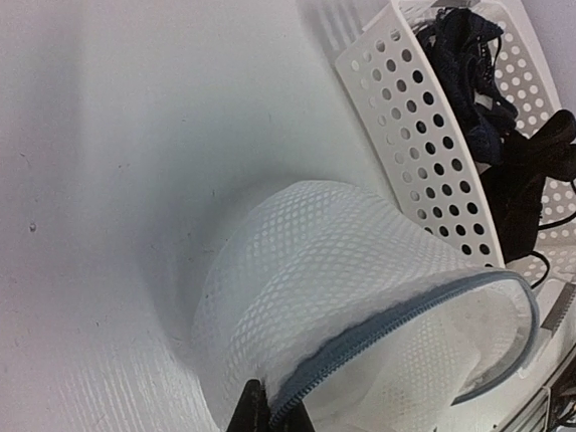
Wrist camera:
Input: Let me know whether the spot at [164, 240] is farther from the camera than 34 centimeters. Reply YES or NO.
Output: NO
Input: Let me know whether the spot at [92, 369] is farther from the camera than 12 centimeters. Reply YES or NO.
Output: YES
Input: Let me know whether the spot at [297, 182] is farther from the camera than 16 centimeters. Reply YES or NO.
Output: YES
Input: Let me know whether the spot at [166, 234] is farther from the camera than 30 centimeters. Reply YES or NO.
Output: NO
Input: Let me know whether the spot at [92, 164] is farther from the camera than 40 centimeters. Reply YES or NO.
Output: NO
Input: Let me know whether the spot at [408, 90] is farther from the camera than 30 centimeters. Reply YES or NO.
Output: NO
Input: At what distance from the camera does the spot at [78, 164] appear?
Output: Maybe 16.8 centimeters.
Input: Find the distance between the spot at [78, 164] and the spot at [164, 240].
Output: Looks like 6.7 centimeters.
